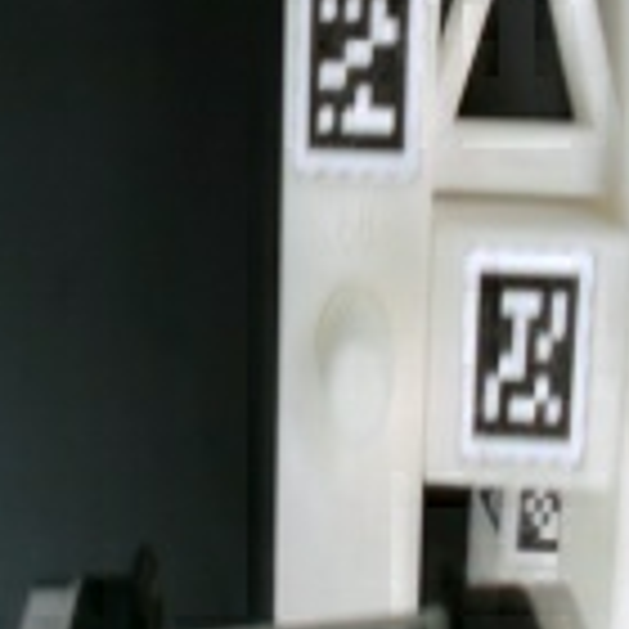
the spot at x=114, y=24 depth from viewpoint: 9.4 in.
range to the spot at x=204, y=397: 10.2 in.
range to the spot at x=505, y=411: 6.1 in.
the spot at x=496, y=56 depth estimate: 9.3 in.
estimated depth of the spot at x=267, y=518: 10.5 in.
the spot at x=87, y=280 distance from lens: 9.9 in.
